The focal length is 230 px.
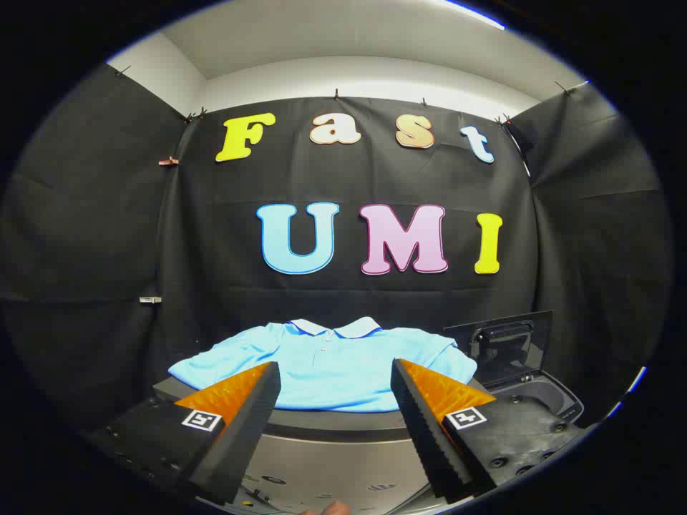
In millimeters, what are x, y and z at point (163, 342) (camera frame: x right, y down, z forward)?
(-837, 446, 781)

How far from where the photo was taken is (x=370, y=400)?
0.646 feet

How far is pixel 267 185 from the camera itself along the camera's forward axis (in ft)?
3.003

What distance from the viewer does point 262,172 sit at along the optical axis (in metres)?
0.917

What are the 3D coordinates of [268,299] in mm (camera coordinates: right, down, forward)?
(-305, 192, 900)

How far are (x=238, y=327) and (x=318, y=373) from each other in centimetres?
78.4

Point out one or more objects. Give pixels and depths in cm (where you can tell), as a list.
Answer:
- light blue polo shirt [332,364]: 27.9 cm
- open tub [539,398]

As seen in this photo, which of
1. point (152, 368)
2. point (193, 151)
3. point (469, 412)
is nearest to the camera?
point (469, 412)

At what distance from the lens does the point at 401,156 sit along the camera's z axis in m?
0.948

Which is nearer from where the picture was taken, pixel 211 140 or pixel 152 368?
pixel 152 368

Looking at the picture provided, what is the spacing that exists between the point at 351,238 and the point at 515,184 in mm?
951

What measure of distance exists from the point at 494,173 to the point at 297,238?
3.392 ft

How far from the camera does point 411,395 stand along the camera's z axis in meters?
0.090

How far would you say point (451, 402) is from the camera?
3.06 inches

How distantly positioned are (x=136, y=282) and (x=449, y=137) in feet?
5.401

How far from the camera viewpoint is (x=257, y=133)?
91.9cm

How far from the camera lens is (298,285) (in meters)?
0.905

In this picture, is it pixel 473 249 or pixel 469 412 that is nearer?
pixel 469 412
